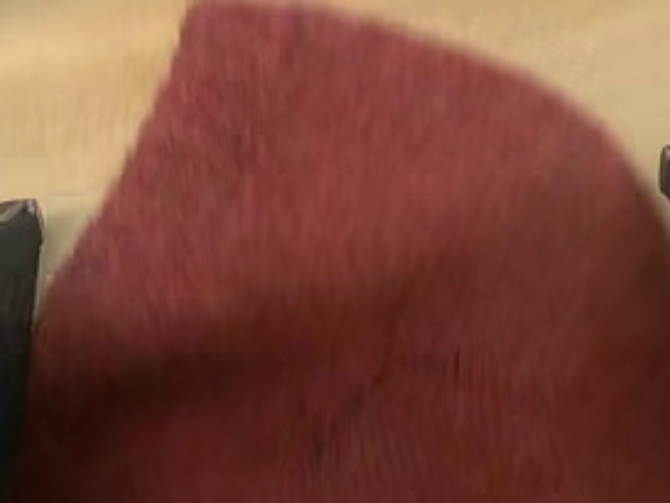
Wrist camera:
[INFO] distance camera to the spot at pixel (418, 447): 3.8 in
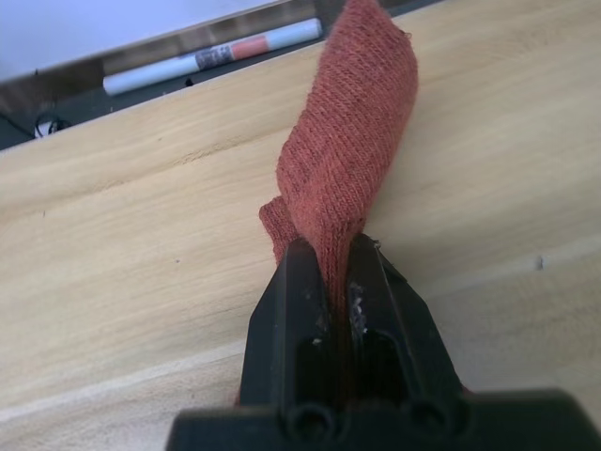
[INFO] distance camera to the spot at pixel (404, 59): 3.5 in
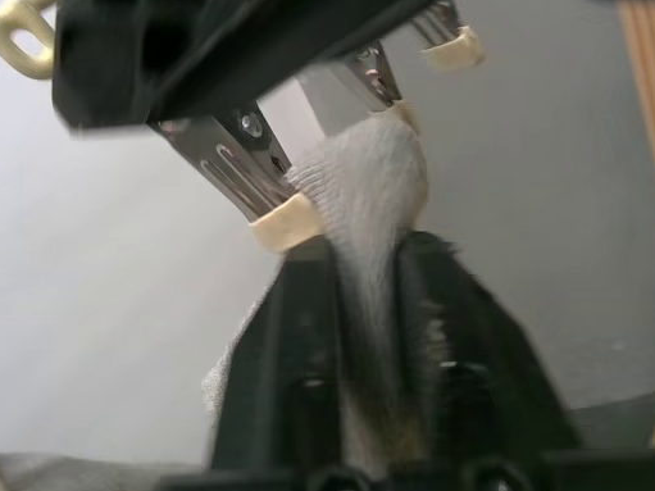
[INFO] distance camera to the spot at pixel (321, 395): 2.7 in
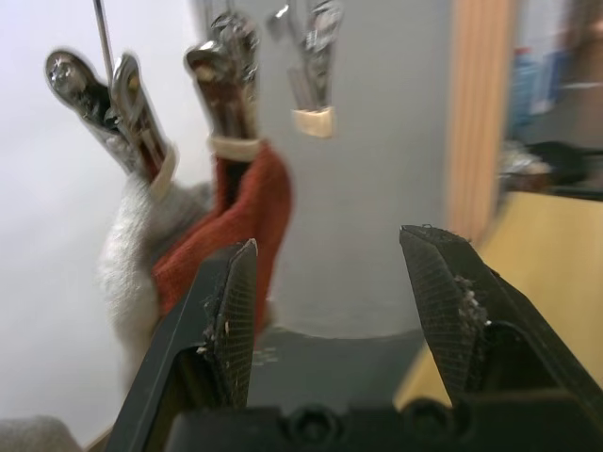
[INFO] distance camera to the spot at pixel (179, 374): 2.4 in
